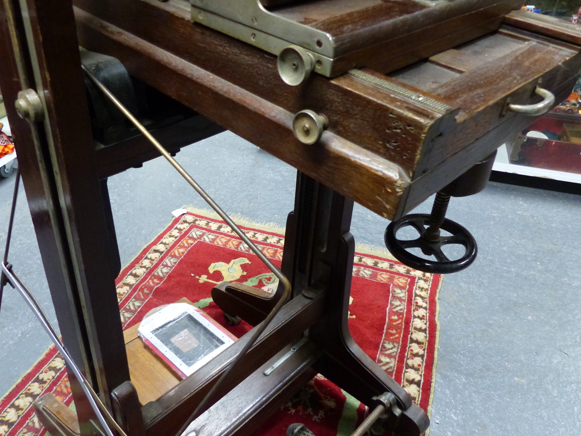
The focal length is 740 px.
- grip width for the threaded metal rod @ column 437, row 216: 2.3 centimeters
- the black spoked handwheel @ column 430, row 244 max extent: 14.8 centimeters
